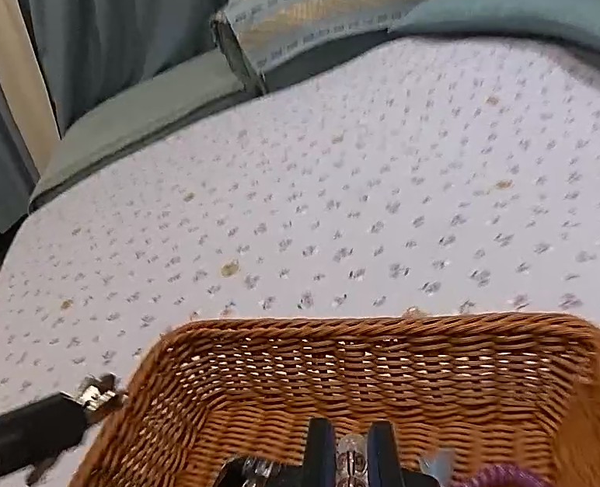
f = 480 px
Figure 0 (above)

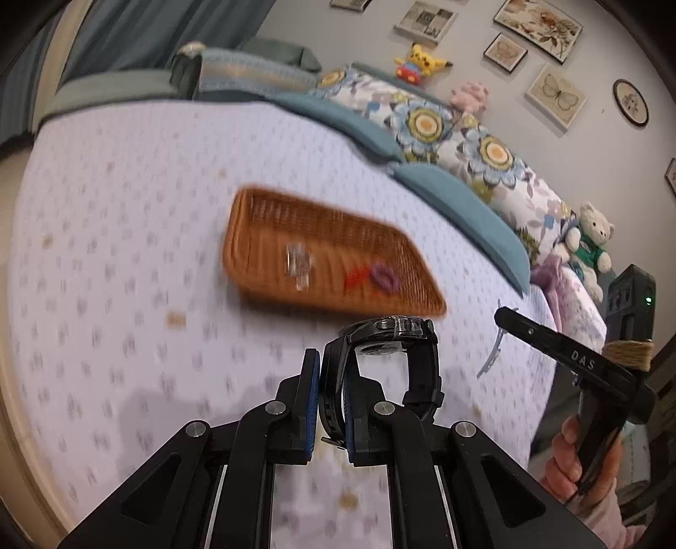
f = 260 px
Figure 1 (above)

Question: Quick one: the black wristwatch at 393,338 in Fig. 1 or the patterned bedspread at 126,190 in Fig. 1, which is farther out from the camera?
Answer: the patterned bedspread

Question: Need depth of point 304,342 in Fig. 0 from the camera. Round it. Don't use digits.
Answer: eleven inches

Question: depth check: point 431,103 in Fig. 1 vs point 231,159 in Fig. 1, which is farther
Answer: point 431,103 in Fig. 1

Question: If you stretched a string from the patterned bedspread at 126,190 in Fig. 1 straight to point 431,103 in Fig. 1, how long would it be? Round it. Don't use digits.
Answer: forty-eight inches

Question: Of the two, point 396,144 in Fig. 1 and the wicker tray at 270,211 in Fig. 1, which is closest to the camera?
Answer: the wicker tray at 270,211 in Fig. 1

